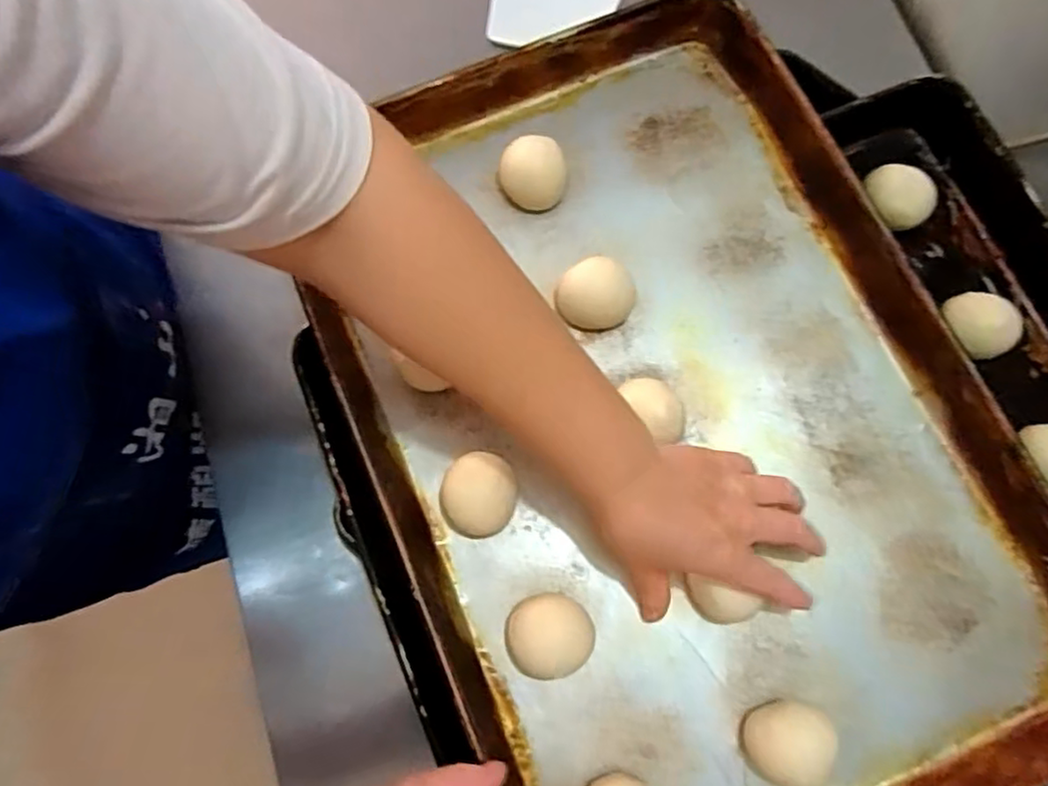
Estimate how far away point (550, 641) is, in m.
0.43
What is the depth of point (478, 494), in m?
0.45
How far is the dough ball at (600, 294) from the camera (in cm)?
49.5
